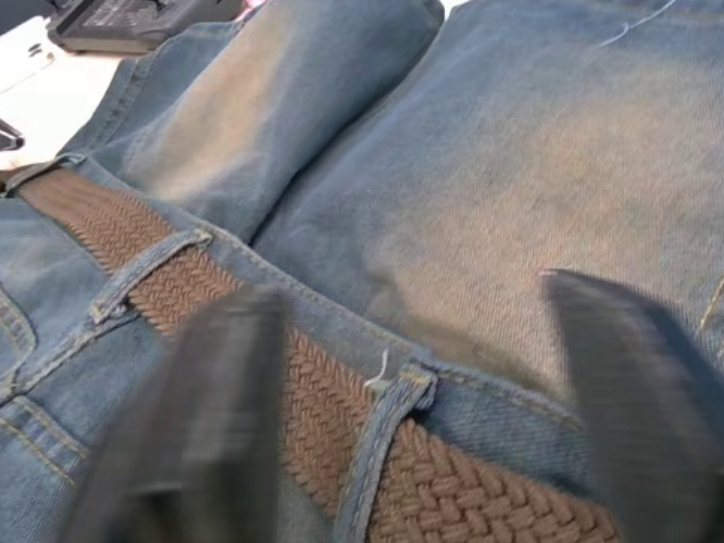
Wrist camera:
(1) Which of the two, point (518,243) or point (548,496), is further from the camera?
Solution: point (518,243)
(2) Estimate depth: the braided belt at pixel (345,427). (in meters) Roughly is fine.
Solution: 0.14 meters
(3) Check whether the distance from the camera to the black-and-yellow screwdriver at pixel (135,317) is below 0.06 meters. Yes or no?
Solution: There isn't a black-and-yellow screwdriver in this view.
